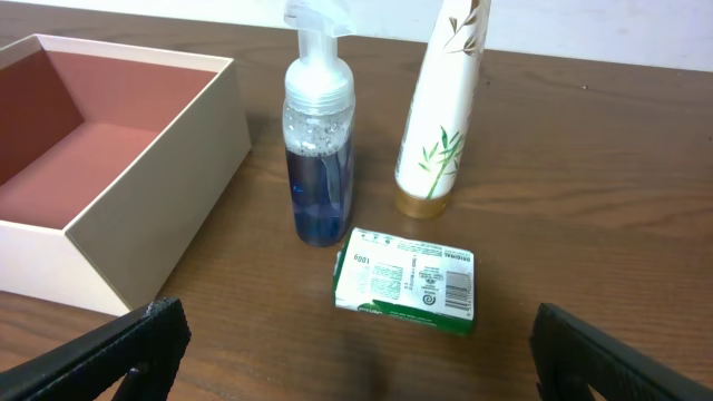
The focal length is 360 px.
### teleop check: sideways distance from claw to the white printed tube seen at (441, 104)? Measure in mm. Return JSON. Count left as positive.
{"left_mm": -56}

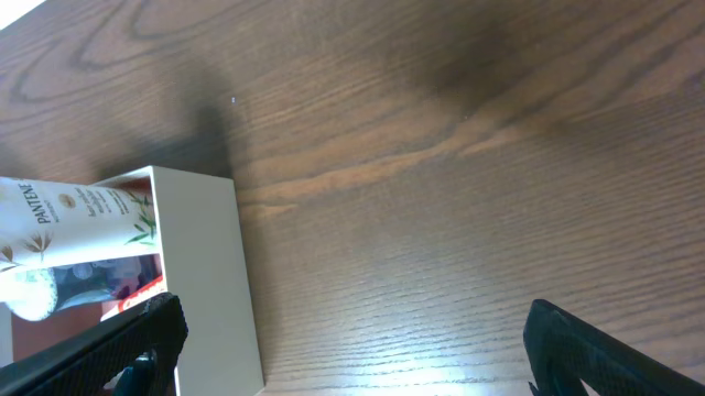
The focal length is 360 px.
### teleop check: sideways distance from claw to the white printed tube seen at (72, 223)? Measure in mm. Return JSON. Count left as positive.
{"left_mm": 169}

